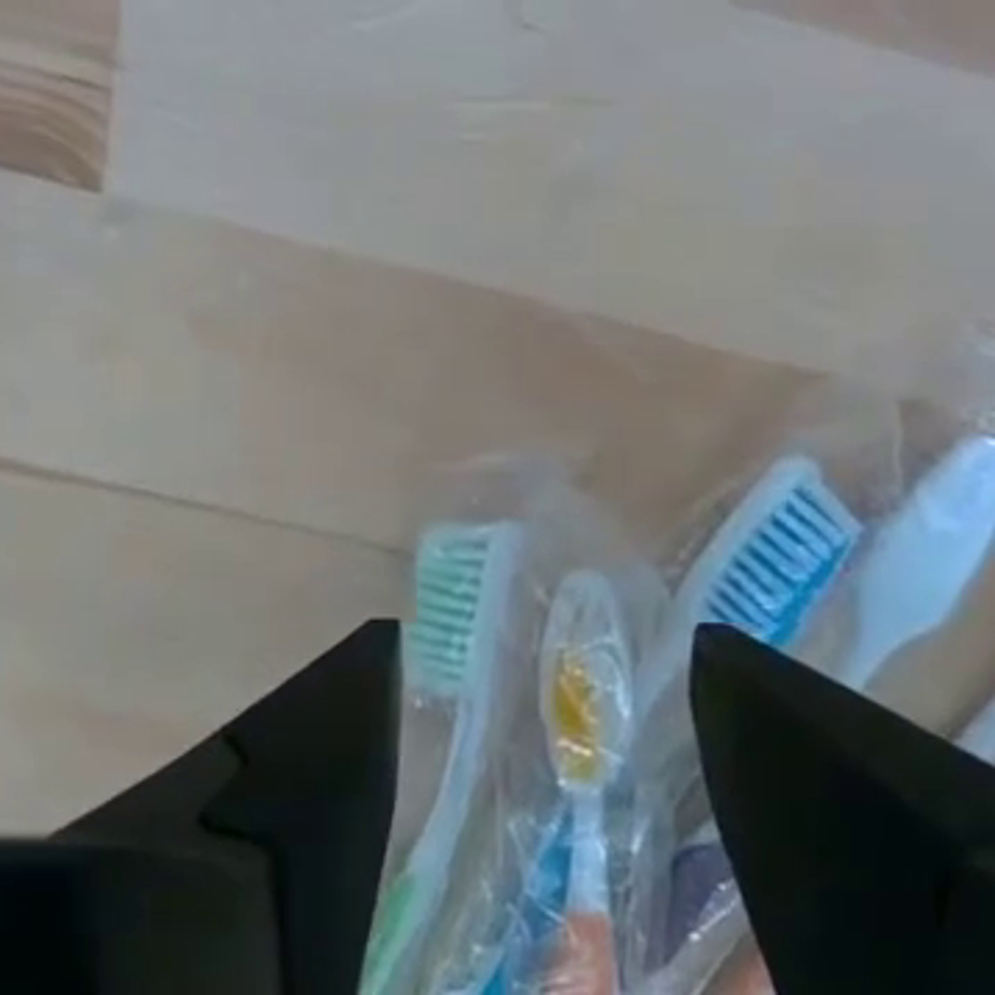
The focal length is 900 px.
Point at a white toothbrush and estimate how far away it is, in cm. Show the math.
Position in the image: (935, 540)
Opposite edges: (875, 533), (965, 589)
Size in pixels = √((965 - 875)² + (589 - 533)²) = 106 px
True size ≈ 1.7 cm
Depth = focal length × true size / size in pixels = 900 × 1.7 / 106 = 14.4 cm
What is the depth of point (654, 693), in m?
0.14
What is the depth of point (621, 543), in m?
0.14
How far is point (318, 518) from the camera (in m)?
0.14
